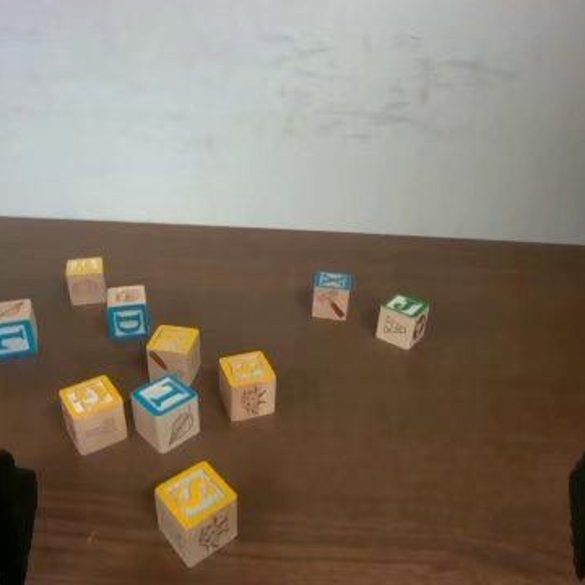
### Find how much the yellow-faced cube at column 195, row 498 is above or below the end effector axis, per the wrist camera. (in millimetres)
down: 128

### Whether the yellow-faced cube at column 195, row 498 is to the gripper's right.
no

### How far is the yellow-faced cube at column 195, row 498 from me, looking through this camera in millimetres?
257

